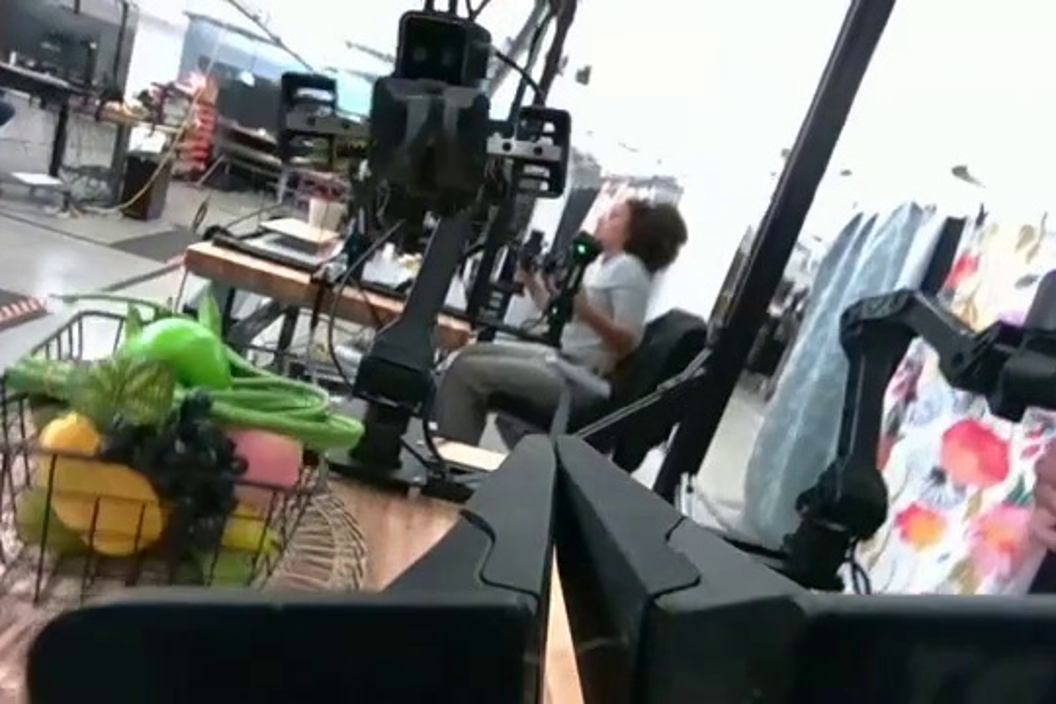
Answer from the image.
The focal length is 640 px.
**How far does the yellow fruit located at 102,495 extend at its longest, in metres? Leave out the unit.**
0.095

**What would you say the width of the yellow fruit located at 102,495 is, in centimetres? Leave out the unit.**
5.3

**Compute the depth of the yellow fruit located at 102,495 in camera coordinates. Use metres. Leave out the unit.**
0.402

